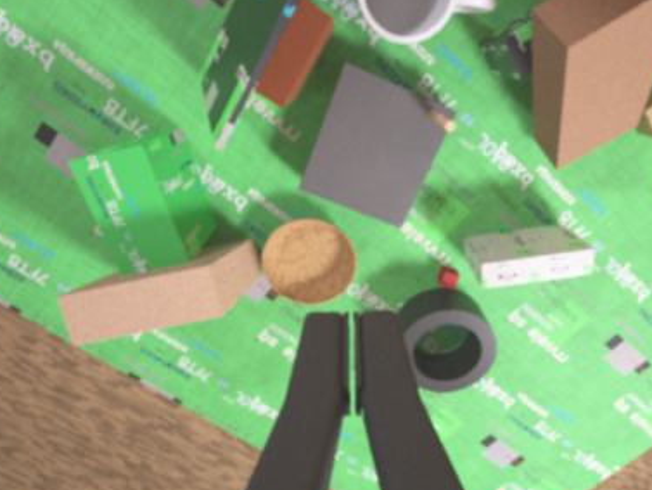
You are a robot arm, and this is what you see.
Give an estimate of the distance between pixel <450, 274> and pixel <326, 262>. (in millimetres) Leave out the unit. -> 135
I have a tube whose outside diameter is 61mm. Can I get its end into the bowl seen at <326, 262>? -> Yes
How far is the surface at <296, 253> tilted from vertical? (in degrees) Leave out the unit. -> 90
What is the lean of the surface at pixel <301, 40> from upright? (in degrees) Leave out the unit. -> 90
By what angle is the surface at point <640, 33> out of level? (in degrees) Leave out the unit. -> 43
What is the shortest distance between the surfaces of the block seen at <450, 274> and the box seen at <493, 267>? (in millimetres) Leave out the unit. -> 14
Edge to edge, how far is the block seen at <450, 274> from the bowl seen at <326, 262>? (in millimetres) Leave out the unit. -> 95
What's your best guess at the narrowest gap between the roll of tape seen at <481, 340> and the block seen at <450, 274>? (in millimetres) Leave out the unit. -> 8
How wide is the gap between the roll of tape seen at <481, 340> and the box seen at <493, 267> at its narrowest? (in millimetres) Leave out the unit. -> 38
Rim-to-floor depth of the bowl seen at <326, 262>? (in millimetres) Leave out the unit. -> 22
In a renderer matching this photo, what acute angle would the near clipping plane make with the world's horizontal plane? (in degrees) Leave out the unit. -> 24
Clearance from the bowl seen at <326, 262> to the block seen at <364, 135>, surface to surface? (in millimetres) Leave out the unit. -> 25
